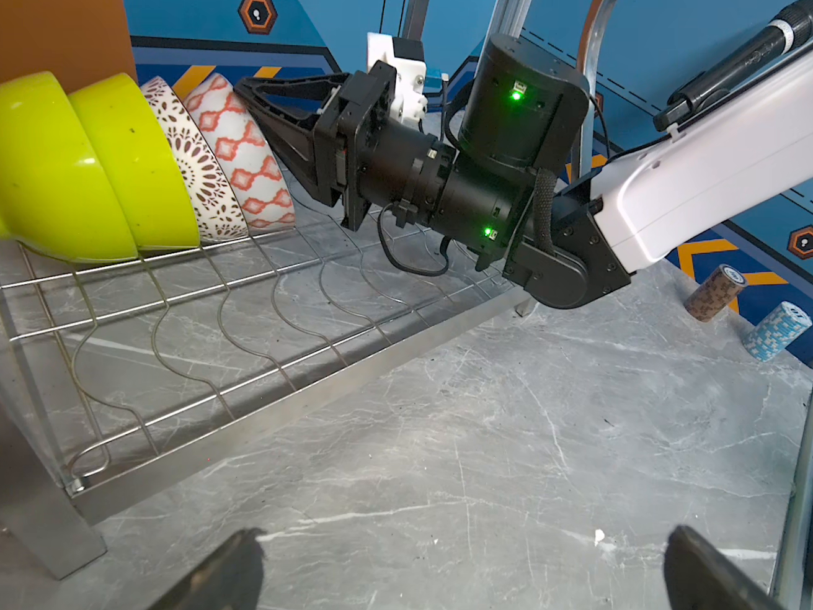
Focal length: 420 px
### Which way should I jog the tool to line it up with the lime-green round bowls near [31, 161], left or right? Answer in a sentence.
To reach the lime-green round bowls near [31, 161], the hand has to go left.

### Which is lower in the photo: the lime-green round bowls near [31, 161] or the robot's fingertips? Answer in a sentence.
The robot's fingertips are lower in the photo.

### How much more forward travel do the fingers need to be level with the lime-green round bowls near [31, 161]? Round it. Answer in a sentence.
Counting only the direction the gripper points, the lime-green round bowls near [31, 161] is ahead of the jaw tips by 17 cm.

